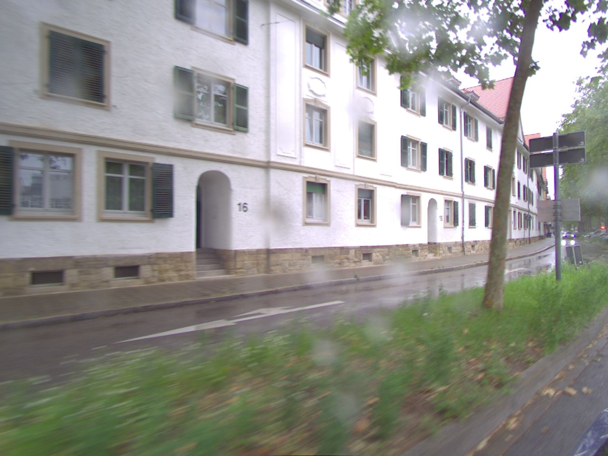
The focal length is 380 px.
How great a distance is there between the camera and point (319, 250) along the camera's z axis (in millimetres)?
14887

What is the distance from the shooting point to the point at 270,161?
13393mm

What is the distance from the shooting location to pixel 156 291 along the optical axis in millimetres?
9733

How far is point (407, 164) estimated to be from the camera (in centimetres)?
1957

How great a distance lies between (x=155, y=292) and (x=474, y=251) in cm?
2235

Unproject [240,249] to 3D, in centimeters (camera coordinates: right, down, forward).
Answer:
(-212, 71, 1276)

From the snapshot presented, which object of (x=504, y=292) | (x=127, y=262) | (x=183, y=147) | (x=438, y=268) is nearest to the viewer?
(x=504, y=292)

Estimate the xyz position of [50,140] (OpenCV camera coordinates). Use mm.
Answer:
(-6272, -2078, 9490)

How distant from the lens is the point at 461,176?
80.0ft

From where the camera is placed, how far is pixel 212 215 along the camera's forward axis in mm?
13702

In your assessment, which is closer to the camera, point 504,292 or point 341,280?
point 504,292

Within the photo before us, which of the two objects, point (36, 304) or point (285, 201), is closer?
point (36, 304)

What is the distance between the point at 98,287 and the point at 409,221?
1449 cm

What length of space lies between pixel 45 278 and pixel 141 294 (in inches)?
88.9

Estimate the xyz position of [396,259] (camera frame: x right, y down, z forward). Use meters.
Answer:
(4.52, 1.48, 18.39)

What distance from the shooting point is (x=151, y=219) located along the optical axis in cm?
1096

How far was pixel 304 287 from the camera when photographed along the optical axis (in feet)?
36.4

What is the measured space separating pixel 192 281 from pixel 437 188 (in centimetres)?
1561

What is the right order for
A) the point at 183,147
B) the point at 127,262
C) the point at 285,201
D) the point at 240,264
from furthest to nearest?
the point at 285,201 > the point at 240,264 > the point at 183,147 > the point at 127,262

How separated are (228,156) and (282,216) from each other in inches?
114

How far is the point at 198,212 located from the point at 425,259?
12.1 m

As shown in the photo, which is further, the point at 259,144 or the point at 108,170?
the point at 259,144

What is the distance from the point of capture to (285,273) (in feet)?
44.0
